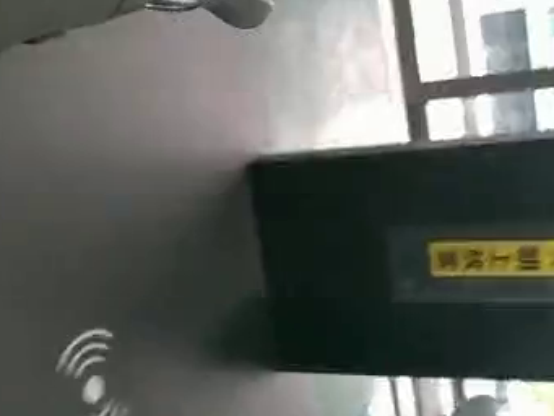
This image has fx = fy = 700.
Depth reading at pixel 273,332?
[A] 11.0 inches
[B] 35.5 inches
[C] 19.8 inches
[C] 19.8 inches

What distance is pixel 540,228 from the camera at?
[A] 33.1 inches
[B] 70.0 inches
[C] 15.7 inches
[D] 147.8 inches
[C] 15.7 inches

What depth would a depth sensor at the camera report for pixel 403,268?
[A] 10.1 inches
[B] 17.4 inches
[B] 17.4 inches

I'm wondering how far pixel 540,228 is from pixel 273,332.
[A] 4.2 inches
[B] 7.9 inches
[B] 7.9 inches

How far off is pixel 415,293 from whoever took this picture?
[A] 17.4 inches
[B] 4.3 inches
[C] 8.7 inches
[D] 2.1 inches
[A] 17.4 inches

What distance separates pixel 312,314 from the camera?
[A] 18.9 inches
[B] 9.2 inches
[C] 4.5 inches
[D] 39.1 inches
[A] 18.9 inches

